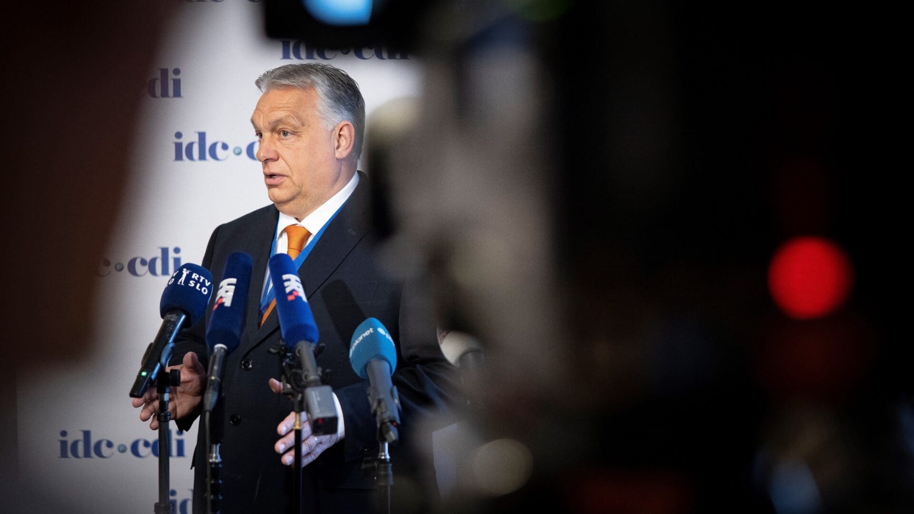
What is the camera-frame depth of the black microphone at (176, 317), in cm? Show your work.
Opposite edges: (186, 263), (141, 397)
Physical size across the view ≈ 21.3 cm
Size in the image = √((186 - 141)² + (397 - 263)²) = 141 px
Focal length ≈ 3550 px
Distance from the camera = focal length × physical size / size in the image = 3550 × 21.3 / 141 = 536.3 cm
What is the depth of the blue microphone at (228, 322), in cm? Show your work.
Opposite edges: (243, 252), (205, 411)
Physical size across the view ≈ 24.2 cm
Size in the image = √((243 - 205)² + (411 - 252)²) = 163 px
Distance from the camera = focal length × physical size / size in the image = 3550 × 24.2 / 163 = 527.1 cm
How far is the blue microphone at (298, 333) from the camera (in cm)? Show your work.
Opposite edges: (278, 254), (322, 435)
Physical size across the view ≈ 27.4 cm
Size in the image = √((322 - 278)² + (435 - 254)²) = 186 px
Distance from the camera = focal length × physical size / size in the image = 3550 × 27.4 / 186 = 523.0 cm
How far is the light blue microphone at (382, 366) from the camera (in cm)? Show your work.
Opposite edges: (360, 323), (398, 437)
Physical size across the view ≈ 17.7 cm
Size in the image = √((398 - 360)² + (437 - 323)²) = 120 px
Distance from the camera = focal length × physical size / size in the image = 3550 × 17.7 / 120 = 523.6 cm
